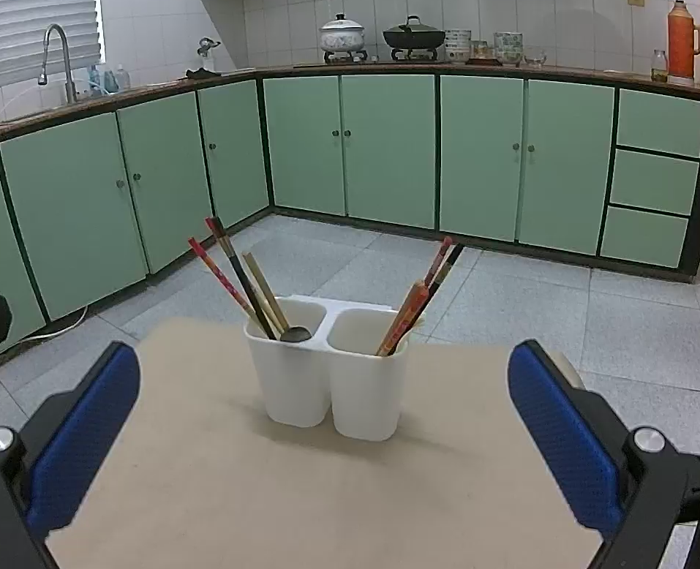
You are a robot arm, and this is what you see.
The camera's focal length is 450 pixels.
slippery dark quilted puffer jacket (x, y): slippery dark quilted puffer jacket not visible
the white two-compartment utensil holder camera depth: 41 cm
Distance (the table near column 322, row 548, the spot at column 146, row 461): 20 cm
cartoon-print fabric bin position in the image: can't see any cartoon-print fabric bin
